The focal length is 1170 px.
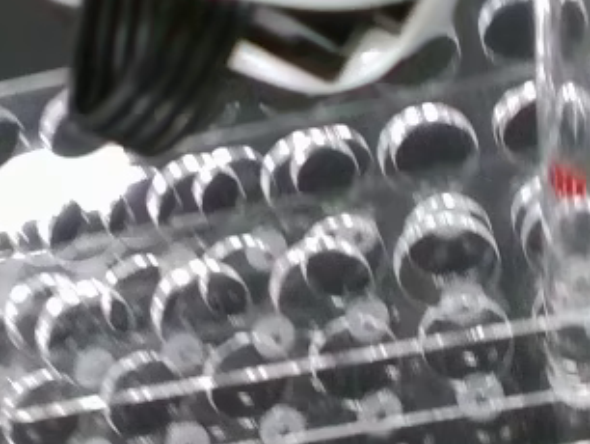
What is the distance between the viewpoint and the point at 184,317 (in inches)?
10.70

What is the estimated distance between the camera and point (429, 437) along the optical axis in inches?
10.94

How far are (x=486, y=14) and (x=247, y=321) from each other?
8.5cm

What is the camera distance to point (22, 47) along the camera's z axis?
1.208 ft

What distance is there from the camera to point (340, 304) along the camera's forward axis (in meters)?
0.262

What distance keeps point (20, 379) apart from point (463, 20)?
12.9cm

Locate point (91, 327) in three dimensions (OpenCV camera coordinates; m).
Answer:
(-0.048, 0.025, 0.276)

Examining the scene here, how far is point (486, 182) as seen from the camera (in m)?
0.264

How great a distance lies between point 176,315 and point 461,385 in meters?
0.068

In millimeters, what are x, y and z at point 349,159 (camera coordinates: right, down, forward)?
(13, -14, 271)

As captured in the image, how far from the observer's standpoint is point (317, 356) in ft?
0.847

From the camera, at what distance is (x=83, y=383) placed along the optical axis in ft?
0.886

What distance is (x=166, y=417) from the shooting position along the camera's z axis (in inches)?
11.30

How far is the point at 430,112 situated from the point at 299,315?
54mm

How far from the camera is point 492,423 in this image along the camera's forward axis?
27.6 cm

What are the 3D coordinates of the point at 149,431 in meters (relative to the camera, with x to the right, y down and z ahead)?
(-0.036, 0.051, 0.287)
